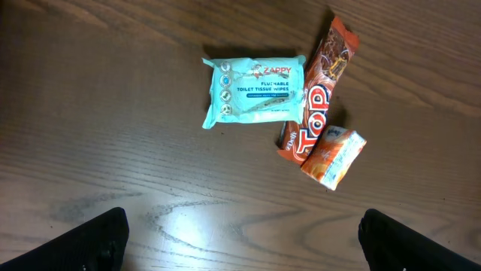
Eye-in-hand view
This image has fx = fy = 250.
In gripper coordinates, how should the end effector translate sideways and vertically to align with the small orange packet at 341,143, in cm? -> Move the gripper 11.6 centimetres to the right and 6.0 centimetres down.
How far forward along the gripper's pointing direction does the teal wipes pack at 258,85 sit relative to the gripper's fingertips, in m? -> Roughly 0.201 metres.
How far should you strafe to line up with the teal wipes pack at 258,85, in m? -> 0.018 metres to the right.
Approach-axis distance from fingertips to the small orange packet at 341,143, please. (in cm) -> It's 18.1 centimetres.
